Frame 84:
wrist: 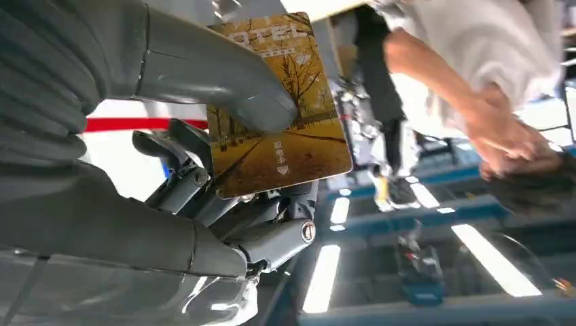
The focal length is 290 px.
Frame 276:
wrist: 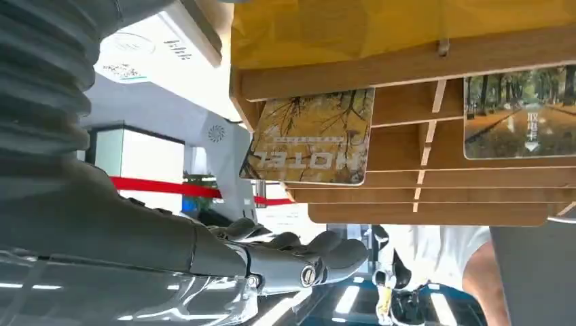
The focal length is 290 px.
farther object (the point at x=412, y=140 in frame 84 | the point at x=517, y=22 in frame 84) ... point at x=412, y=140 in frame 84
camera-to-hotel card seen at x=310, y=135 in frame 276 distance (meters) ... 0.13
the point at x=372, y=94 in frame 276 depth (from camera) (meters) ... 0.14
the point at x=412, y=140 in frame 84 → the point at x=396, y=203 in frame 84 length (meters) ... 0.47
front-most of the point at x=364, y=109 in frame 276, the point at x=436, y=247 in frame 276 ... point at x=364, y=109 in frame 276
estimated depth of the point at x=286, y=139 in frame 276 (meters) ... 0.14
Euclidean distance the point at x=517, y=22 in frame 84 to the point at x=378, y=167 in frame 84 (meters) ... 1.34
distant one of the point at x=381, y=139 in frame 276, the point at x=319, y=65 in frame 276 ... point at x=381, y=139 in frame 276
